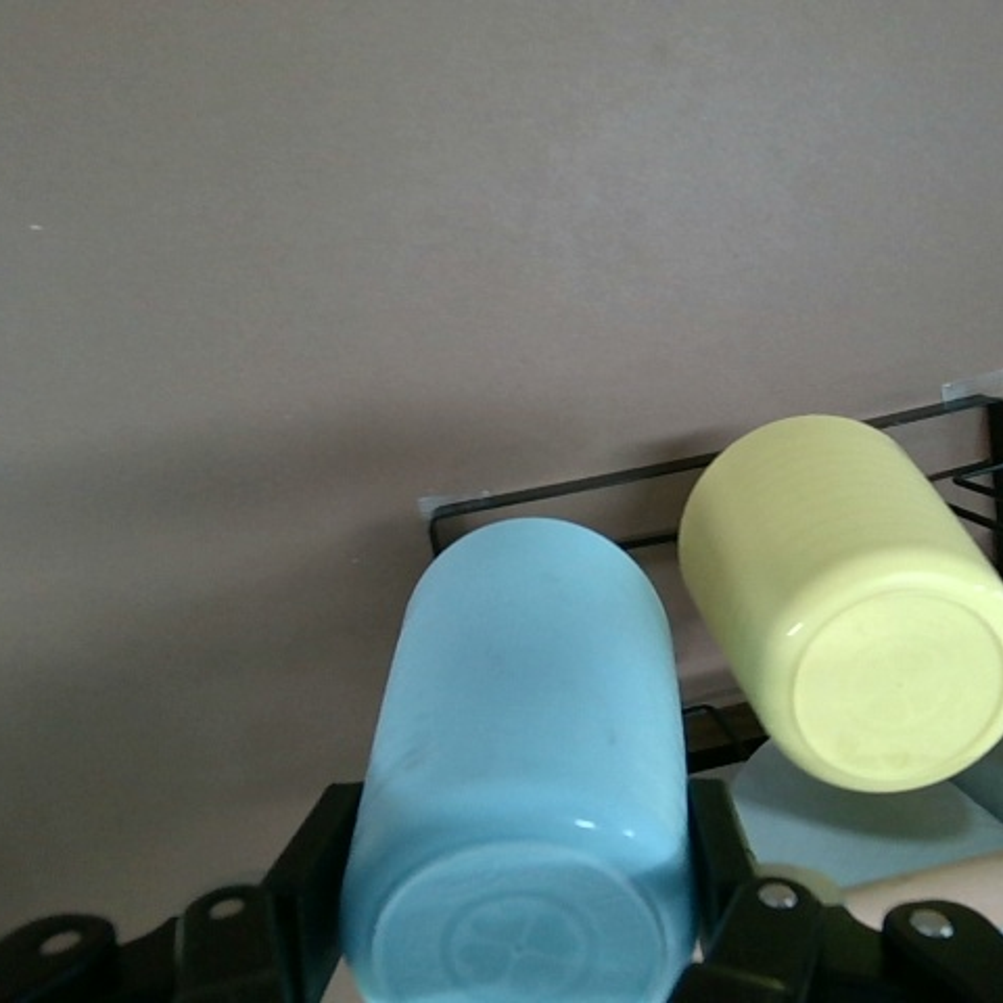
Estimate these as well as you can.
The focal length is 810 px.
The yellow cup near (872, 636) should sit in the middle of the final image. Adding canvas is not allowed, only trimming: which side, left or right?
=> Left.
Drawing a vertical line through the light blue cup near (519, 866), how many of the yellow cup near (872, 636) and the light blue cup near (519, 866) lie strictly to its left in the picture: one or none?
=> None.
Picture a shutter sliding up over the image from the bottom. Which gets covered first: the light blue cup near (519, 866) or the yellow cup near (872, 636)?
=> The light blue cup.
